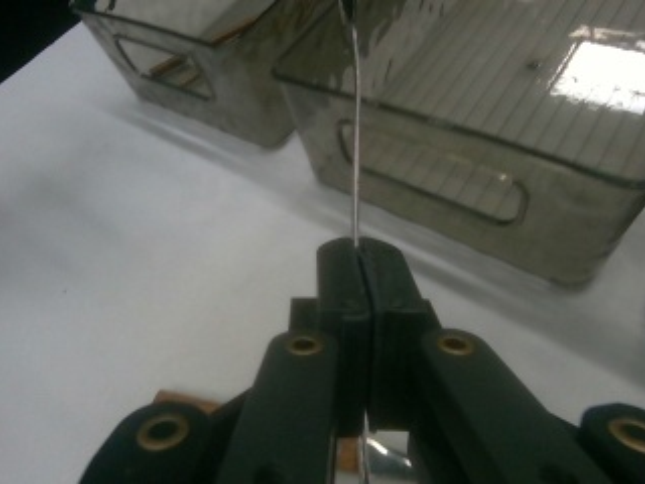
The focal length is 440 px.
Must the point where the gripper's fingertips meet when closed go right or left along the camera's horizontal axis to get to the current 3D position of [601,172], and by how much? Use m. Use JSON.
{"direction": "right", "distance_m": 0.077}

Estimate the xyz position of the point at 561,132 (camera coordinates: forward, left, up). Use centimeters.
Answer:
(23.5, -12.8, 5.9)

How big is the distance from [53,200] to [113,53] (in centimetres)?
11.0

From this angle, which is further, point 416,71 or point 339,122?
point 416,71

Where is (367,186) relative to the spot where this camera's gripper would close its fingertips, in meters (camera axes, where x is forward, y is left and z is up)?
(0.110, -0.016, 0.035)

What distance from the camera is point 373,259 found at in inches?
3.75

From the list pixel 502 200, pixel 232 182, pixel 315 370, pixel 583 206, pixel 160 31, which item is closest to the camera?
pixel 315 370

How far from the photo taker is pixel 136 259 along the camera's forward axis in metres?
0.255

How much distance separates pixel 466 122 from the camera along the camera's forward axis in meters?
0.252

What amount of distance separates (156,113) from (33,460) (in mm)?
232

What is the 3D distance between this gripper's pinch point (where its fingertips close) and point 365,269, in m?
0.021

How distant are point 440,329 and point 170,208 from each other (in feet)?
0.754

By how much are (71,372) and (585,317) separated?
0.811 feet

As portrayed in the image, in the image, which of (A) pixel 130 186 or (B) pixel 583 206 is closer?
(B) pixel 583 206

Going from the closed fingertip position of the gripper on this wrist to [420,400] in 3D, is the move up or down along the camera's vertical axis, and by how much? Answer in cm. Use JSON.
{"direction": "down", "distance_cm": 1.9}

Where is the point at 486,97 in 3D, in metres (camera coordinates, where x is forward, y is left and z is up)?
(0.258, -0.097, 0.085)

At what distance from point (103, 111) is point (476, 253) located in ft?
0.976

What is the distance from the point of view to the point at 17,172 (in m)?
0.323

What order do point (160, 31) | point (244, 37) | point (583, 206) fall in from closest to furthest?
point (583, 206) < point (244, 37) < point (160, 31)

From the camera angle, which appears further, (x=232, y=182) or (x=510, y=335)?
(x=232, y=182)

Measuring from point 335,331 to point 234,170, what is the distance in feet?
0.708

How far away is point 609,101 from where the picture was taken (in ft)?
0.782

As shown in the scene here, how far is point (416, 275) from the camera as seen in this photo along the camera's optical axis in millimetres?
212

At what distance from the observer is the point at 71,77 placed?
1.234ft

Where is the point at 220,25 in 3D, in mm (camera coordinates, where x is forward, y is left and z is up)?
(366, 86, 183)

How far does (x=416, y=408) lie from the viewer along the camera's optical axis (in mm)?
73

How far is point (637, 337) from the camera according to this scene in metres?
0.177
